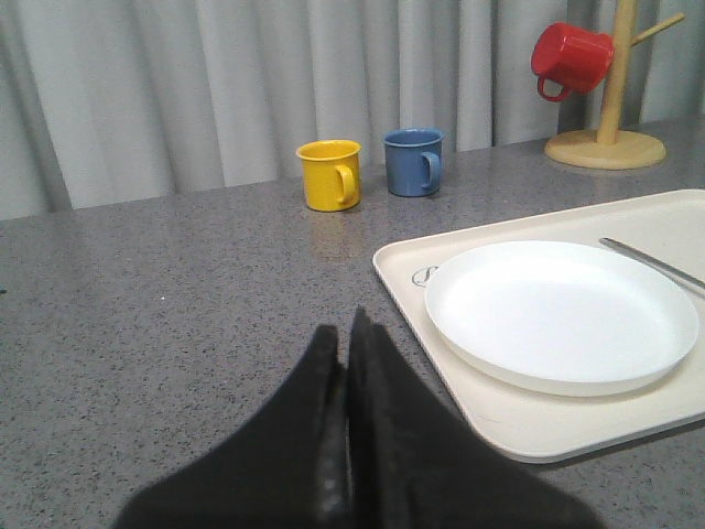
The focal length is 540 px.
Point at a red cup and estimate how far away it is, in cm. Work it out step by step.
Pixel: (571, 55)
Endpoints: (532, 55), (605, 75)
Apparent size = sqrt((605 - 532)**2 + (75 - 55)**2) = 76 px
Actual size ~ 9.2 cm
Depth = focal length * actual size / apparent size = 540 * 9.2 / 76 = 65.4 cm
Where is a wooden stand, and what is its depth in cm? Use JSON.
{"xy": [608, 148], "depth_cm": 73.0}
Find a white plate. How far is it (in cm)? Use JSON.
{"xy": [559, 319], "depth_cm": 40.5}
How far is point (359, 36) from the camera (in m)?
0.720
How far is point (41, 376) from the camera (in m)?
0.399
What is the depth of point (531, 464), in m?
0.294
